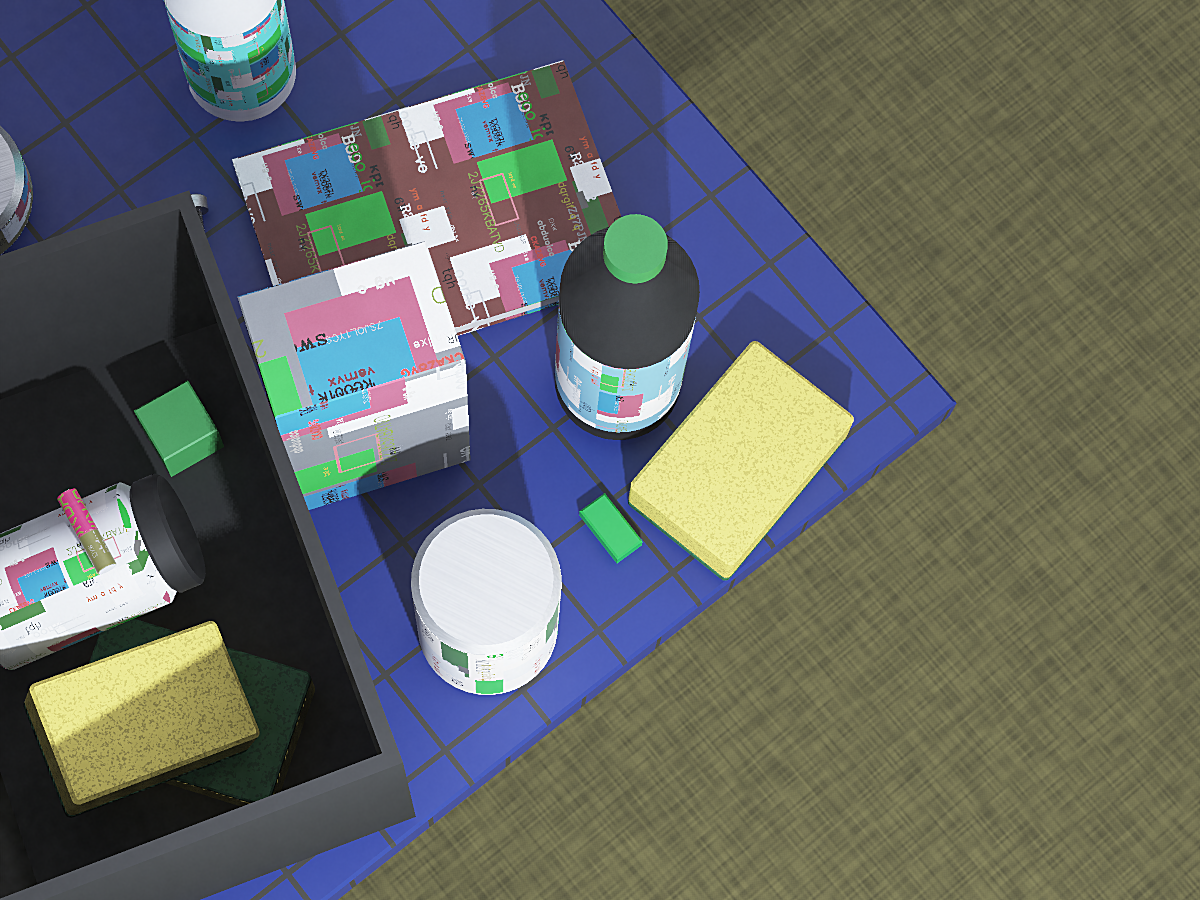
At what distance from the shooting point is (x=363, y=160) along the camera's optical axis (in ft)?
4.629

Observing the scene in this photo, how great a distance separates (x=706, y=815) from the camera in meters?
2.156

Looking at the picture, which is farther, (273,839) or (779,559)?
(779,559)

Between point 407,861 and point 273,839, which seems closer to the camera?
point 273,839

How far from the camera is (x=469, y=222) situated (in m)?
1.403

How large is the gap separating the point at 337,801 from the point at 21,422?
12.54 inches

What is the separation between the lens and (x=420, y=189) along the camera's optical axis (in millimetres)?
1407

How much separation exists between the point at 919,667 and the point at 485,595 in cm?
101.6

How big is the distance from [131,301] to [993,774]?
3.583 feet

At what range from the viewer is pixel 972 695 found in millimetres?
2193

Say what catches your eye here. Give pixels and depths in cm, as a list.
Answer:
- block (179, 428): 134.2 cm
- battery (86, 531): 125.0 cm

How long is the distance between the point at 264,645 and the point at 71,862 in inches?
5.84

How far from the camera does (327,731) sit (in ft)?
4.368

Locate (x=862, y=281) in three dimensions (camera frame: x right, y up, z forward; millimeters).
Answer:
(237, 152, 2298)

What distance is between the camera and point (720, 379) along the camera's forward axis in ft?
4.462

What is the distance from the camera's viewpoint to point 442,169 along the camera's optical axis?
55.55 inches

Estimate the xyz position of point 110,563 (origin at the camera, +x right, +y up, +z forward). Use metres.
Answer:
(-0.240, -0.056, 1.247)

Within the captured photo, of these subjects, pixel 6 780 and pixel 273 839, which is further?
pixel 6 780
